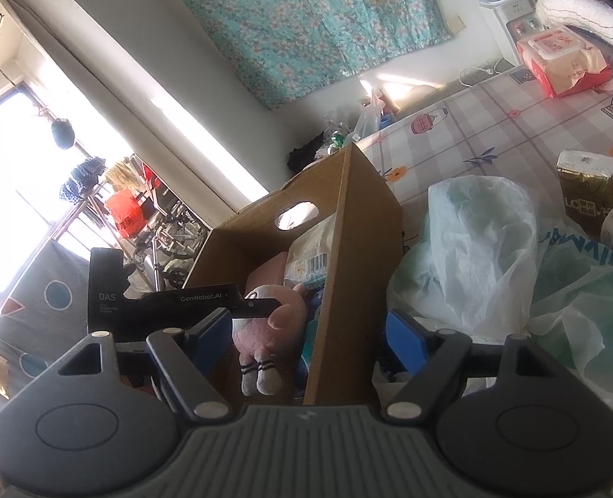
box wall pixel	(347, 277)
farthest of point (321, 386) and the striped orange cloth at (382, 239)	Not in view
